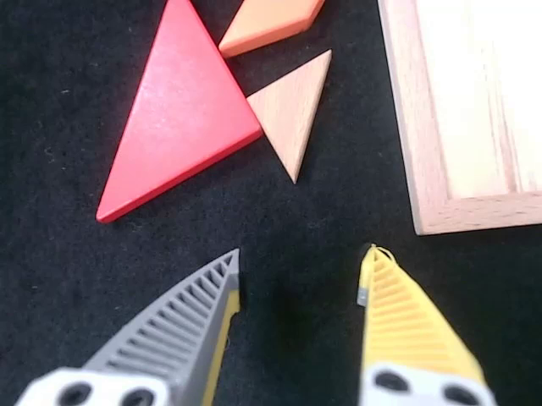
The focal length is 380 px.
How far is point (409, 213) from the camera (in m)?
0.132
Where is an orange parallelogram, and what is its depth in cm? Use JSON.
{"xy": [272, 22], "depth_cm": 13.8}
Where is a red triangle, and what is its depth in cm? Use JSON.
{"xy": [174, 114], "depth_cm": 14.0}
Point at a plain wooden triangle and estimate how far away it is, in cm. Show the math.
Position in the image: (293, 109)
Edges: (247, 98), (314, 117)
Size in pixels = √((314 - 247)² + (117 - 98)²) = 70 px
Actual size ≈ 2.5 cm
Distance = focal length × actual size / size in pixels = 380 × 2.5 / 70 = 13.6 cm
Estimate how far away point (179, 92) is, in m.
0.140
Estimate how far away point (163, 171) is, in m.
0.138
